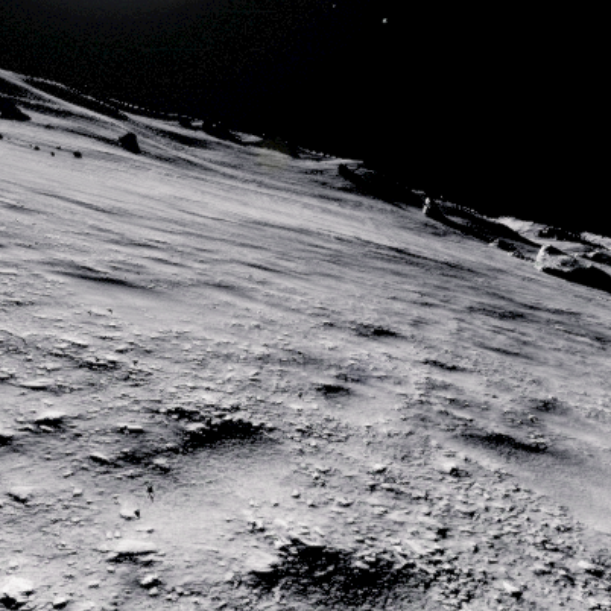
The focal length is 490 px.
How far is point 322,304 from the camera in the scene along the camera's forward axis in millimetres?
7298

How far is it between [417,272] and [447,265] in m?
6.22

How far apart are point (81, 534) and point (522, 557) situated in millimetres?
1969

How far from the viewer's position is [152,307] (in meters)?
4.75

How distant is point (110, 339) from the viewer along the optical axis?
3.65 metres

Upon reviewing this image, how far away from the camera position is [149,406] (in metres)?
2.86

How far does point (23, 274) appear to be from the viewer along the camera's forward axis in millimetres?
4609

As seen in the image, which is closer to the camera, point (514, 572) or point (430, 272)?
point (514, 572)

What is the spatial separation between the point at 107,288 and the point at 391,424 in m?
3.12

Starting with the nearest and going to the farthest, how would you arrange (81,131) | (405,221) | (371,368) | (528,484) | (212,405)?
1. (212,405)
2. (528,484)
3. (371,368)
4. (81,131)
5. (405,221)

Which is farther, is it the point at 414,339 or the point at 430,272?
the point at 430,272

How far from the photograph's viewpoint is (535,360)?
7.73 meters

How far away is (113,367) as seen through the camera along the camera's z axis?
3219mm

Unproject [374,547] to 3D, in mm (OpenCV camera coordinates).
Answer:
(299, 1017, 2216)

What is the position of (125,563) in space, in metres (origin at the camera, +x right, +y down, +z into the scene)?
(-0.60, 0.84, 1.76)

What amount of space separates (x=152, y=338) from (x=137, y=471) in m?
1.81

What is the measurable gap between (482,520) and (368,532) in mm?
765

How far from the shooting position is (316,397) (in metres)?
3.71

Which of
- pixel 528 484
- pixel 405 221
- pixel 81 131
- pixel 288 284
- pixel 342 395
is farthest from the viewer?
pixel 405 221

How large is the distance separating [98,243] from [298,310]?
309 cm

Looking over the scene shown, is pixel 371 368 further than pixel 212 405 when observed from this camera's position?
Yes

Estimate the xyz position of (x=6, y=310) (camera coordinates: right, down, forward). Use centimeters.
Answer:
(-218, 2, 363)

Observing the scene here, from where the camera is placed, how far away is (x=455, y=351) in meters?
6.73
